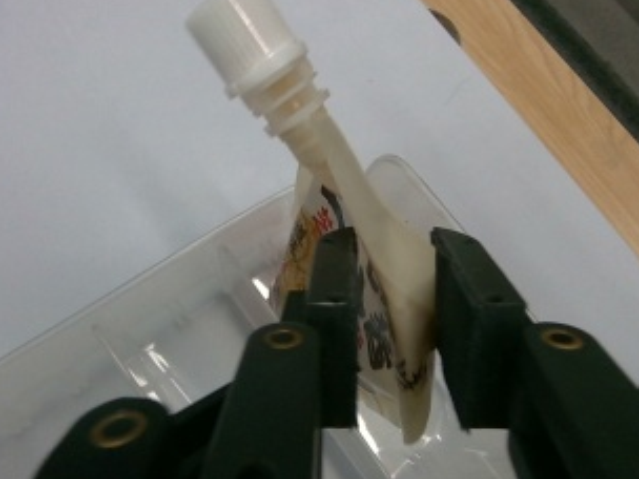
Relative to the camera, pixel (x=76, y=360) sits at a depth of 0.191 m.
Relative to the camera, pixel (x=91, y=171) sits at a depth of 0.237 m.
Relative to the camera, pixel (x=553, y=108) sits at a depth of 0.317 m.
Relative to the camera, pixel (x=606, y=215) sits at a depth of 0.296 m.
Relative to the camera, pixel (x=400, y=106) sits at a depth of 0.275 m.
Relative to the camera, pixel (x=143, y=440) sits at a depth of 0.055 m.
